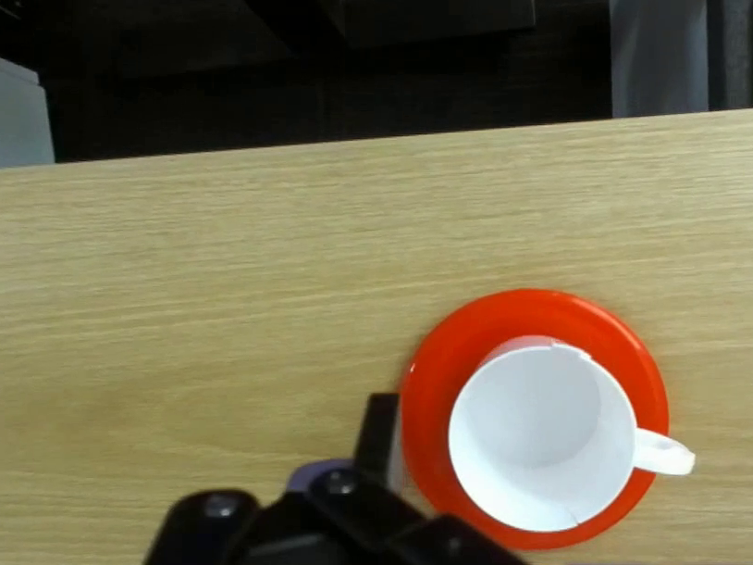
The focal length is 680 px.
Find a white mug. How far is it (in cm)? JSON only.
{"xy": [548, 443], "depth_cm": 33.5}
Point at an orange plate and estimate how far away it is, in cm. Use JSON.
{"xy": [514, 313], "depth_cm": 34.1}
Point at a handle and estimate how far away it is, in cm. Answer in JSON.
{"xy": [662, 457], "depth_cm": 31.8}
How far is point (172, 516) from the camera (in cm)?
10.7
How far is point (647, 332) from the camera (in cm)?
34.8
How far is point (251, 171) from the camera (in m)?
0.35
